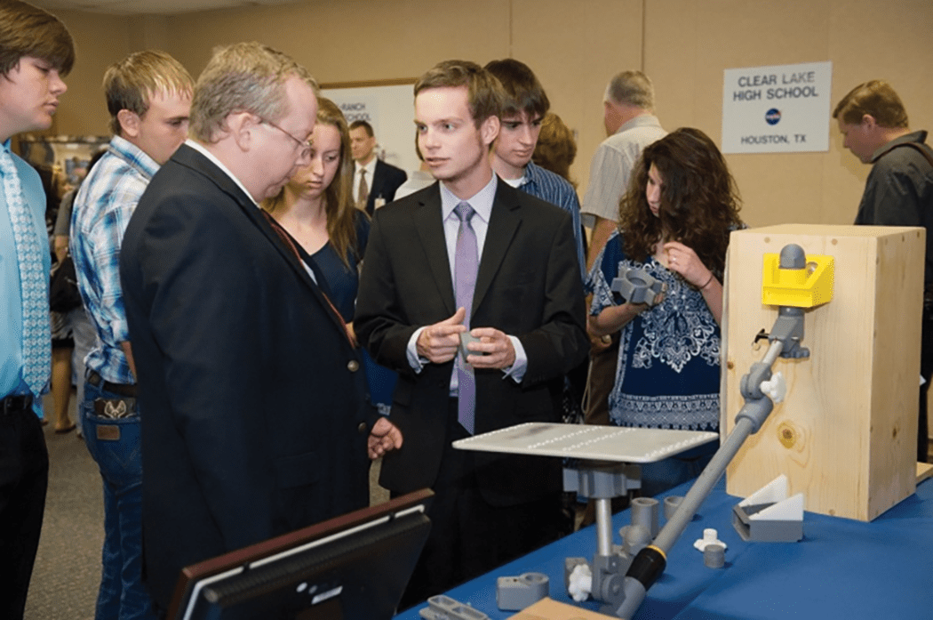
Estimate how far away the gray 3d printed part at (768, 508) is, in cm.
162.6
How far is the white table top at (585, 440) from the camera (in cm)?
126.7
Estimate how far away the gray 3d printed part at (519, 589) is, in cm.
131.5
